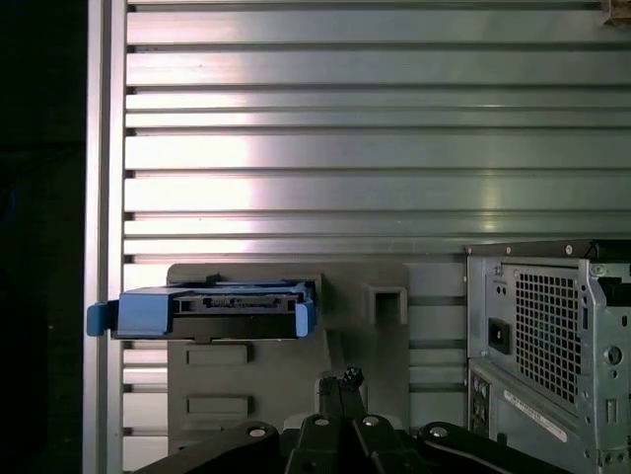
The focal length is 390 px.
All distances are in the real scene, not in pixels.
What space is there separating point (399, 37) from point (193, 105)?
0.20 meters

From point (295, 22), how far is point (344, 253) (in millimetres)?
222

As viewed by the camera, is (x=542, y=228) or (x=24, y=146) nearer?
(x=542, y=228)

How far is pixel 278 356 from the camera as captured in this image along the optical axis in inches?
13.73

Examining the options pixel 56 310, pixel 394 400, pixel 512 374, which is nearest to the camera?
pixel 512 374

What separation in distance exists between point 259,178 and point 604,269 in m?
0.27

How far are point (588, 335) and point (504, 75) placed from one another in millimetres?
268

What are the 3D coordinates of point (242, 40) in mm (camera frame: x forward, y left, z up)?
(365, 69, 189)

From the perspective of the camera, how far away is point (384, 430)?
0.11 metres

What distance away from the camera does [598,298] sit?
0.619ft

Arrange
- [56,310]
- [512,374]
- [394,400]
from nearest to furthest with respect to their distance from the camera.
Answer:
[512,374]
[394,400]
[56,310]

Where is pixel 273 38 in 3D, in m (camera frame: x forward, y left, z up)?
(0.365, 0.040, 0.191)

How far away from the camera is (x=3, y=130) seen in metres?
1.18

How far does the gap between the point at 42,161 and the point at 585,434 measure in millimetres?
1379

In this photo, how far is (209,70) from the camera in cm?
36.5

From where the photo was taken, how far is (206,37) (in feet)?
1.20

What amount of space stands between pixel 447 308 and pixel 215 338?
23.1 centimetres

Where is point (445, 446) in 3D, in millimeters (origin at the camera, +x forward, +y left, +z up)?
(103, -35, -55)

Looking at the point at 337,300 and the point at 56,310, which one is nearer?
the point at 337,300

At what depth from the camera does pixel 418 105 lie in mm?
363

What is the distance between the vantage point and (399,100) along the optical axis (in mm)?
363

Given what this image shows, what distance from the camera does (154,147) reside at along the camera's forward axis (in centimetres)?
36.4
